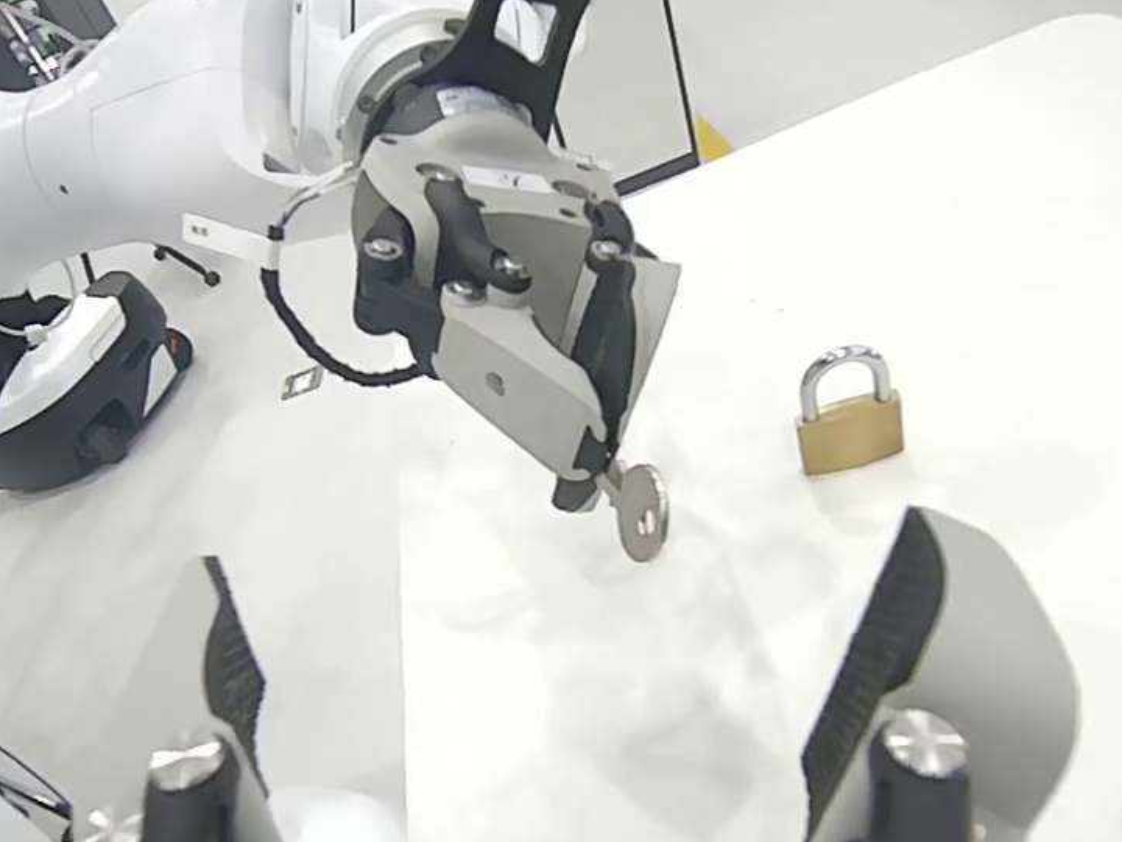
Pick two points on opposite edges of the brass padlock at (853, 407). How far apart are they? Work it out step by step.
True span ≈ 4.0 cm
Opposite edges: (800, 417), (898, 399)
Span in the image = √((898 - 800)² + (417 - 399)²) = 100 px
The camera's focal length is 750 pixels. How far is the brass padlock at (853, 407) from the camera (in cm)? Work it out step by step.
Depth = focal length · true span / span in the image = 750 · 4.0 / 100 = 30.0 cm
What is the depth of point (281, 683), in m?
1.434
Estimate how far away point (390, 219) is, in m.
0.191
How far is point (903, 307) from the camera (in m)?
0.397
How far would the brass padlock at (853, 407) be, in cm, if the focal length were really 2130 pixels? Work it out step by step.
Depth = focal length · true span / span in the image = 2130 · 4.0 / 100 = 85.2 cm
